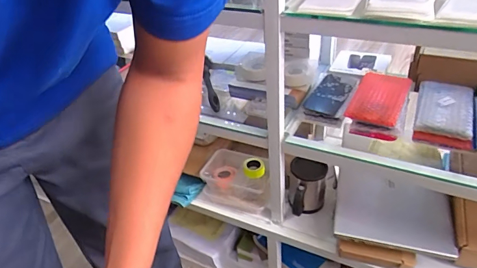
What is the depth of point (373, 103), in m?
0.748
